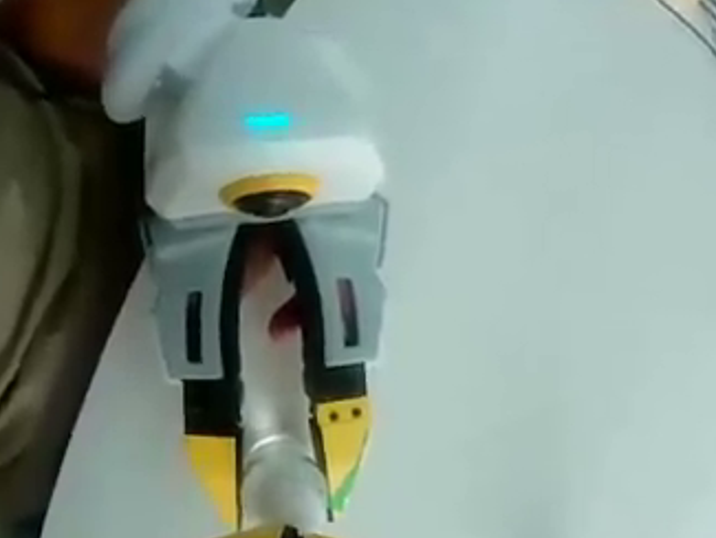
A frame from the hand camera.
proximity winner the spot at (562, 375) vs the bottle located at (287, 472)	The bottle located at (287, 472).
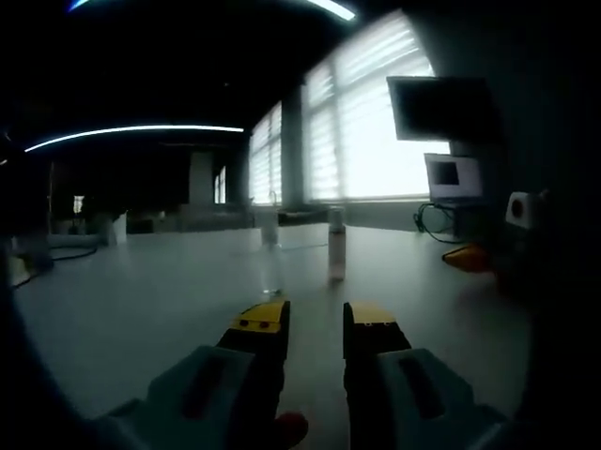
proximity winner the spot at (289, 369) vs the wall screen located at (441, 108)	The spot at (289, 369).
